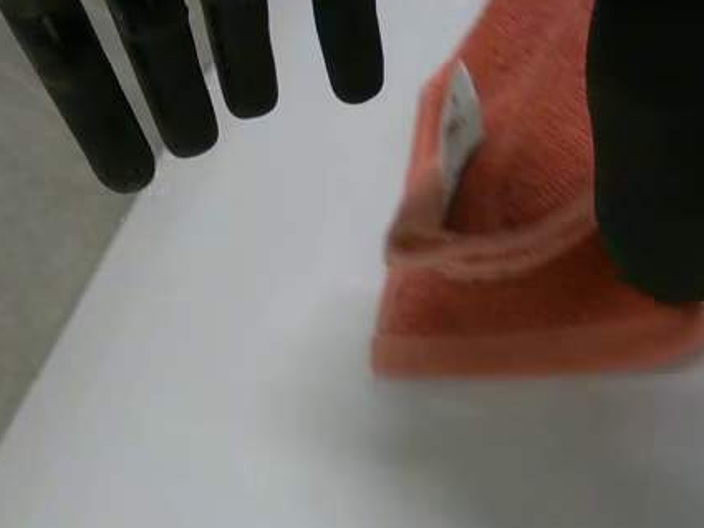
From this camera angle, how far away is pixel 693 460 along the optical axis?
16.8 centimetres

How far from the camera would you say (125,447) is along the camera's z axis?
14.72 inches

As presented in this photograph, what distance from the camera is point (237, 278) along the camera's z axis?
37.9 cm

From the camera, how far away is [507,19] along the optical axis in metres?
0.300

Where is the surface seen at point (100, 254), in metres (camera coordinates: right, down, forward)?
(-0.258, -0.010, 0.660)

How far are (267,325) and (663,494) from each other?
20.0cm

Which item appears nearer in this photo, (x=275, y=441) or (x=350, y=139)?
(x=275, y=441)

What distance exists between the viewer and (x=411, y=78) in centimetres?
34.8

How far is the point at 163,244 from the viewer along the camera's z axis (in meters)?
0.525

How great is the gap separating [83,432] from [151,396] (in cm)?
9.0

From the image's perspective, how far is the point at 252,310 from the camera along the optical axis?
34.5 cm

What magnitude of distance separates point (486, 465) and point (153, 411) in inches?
9.05

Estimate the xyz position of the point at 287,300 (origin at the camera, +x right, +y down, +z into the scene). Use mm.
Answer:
(-32, 18, 323)

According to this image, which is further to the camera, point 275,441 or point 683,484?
point 275,441

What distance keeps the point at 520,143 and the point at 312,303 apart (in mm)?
119

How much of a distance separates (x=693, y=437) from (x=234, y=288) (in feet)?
0.847

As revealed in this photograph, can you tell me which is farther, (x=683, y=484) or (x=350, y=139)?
(x=350, y=139)

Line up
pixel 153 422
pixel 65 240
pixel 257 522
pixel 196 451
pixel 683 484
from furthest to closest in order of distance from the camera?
pixel 65 240 → pixel 153 422 → pixel 196 451 → pixel 257 522 → pixel 683 484

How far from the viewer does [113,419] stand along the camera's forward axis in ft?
1.338

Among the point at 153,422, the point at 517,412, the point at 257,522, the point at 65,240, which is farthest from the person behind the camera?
the point at 65,240

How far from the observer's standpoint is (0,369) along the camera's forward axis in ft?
1.977

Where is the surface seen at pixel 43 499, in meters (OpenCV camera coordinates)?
(-0.206, 0.157, 0.429)

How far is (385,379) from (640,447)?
9.6 centimetres
